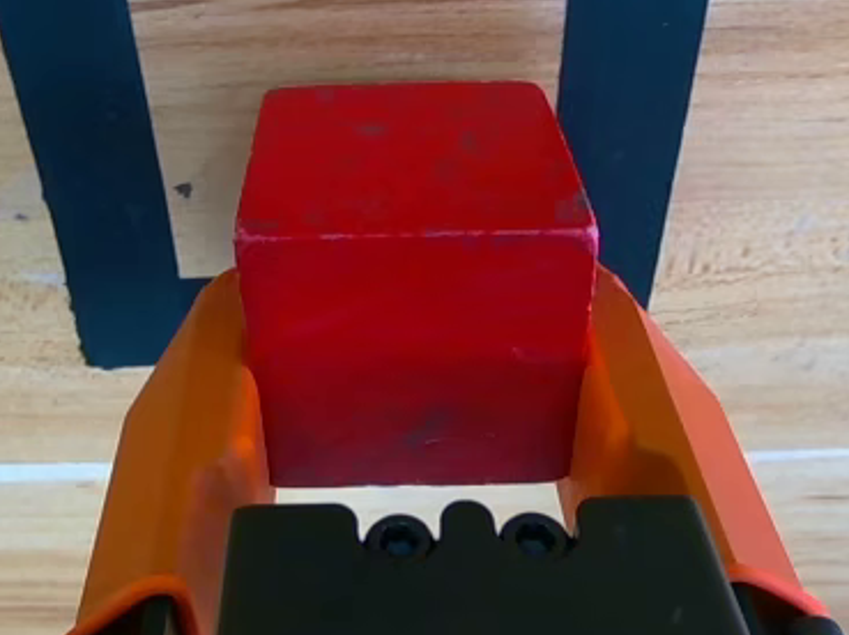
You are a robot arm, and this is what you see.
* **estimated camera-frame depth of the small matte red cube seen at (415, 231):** 98 mm
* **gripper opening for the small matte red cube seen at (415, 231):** 39 mm
